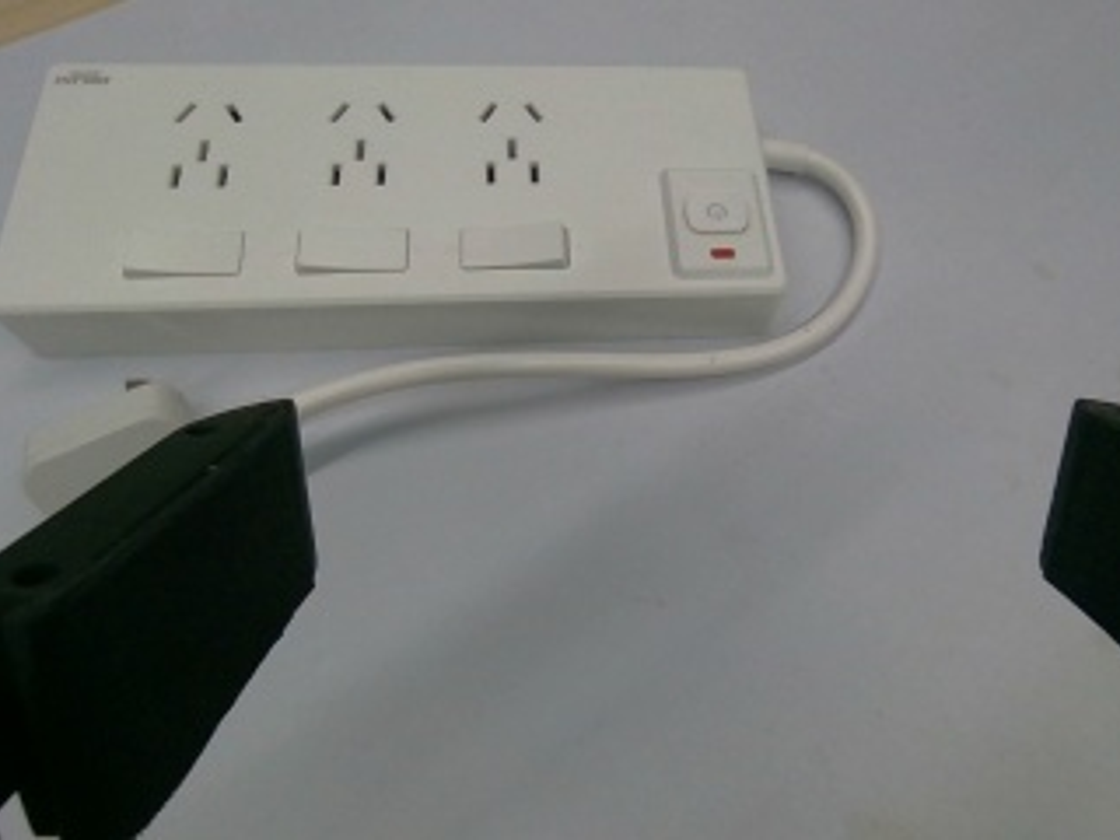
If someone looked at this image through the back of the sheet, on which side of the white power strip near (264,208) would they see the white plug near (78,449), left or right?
right

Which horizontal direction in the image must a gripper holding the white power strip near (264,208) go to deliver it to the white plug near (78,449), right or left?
left

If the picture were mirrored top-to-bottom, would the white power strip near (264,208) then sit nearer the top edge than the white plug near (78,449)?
no

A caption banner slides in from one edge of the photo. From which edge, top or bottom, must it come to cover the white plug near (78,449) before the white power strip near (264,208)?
bottom

